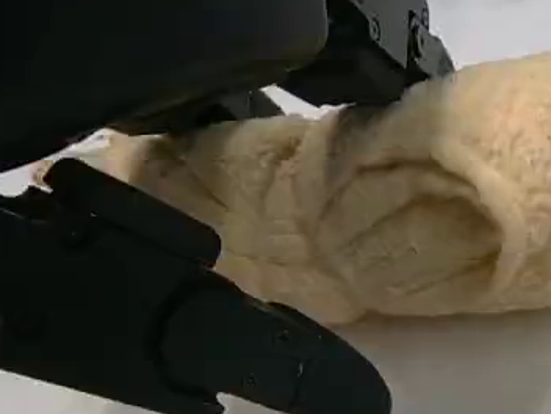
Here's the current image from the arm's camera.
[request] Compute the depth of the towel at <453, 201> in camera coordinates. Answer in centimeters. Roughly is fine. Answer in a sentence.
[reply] From where the picture was taken, the towel at <453, 201> is about 12 cm away.
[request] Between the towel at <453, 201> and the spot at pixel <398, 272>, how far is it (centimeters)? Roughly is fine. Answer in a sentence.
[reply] The 3D distance between the spot at pixel <398, 272> and the towel at <453, 201> comes to 2 cm.
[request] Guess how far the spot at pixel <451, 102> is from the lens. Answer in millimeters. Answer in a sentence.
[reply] The camera is separated from the spot at pixel <451, 102> by 119 mm.
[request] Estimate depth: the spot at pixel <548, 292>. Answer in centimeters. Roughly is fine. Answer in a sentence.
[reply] The spot at pixel <548, 292> has a depth from the camera of 13 cm.
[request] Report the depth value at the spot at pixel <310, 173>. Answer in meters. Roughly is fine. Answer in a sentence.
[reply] In camera coordinates, the spot at pixel <310, 173> has a depth of 0.13 m.
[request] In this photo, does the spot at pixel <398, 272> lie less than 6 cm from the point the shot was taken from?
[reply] no
